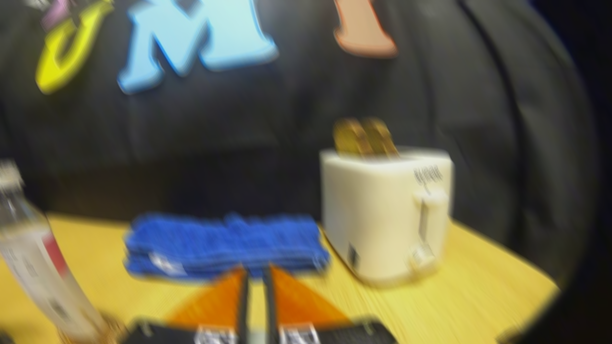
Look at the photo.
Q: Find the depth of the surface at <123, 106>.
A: 0.357 metres
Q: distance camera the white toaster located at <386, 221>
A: 0.228 metres
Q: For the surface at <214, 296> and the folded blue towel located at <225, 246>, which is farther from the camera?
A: The folded blue towel located at <225, 246>
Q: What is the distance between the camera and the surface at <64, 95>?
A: 0.307 metres
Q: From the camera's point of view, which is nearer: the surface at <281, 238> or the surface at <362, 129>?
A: The surface at <362, 129>
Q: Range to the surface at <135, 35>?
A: 0.334 metres
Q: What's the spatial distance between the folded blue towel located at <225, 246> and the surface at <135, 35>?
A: 0.569 metres
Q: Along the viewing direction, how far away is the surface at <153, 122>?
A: 0.377 metres
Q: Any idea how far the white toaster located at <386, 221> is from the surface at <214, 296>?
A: 0.187 metres
